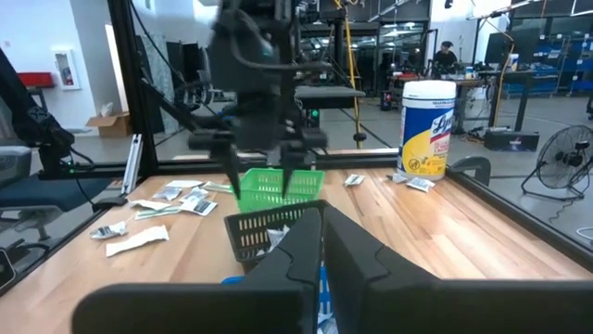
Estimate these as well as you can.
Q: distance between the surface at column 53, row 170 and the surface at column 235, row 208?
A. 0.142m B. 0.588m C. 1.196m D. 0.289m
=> B. 0.588m
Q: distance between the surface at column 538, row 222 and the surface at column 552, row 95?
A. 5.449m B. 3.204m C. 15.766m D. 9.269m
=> A. 5.449m
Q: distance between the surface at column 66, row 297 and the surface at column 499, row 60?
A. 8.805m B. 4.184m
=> B. 4.184m
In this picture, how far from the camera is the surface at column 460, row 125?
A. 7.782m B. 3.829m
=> B. 3.829m
